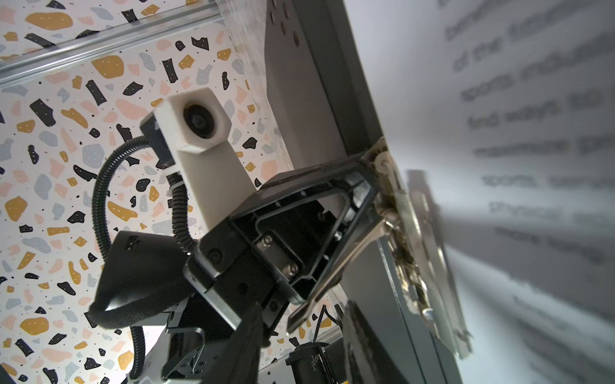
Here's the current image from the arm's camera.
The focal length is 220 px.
Can you measure point [220, 95] to the spine clip near [422, 253]?
Approx. 0.650 m.
Please identify which of the spine clip near [422, 253] and point [509, 323] is nearest the camera.
Point [509, 323].
Calculate the distance from point [53, 300] to point [502, 360].
Approx. 0.966 m.
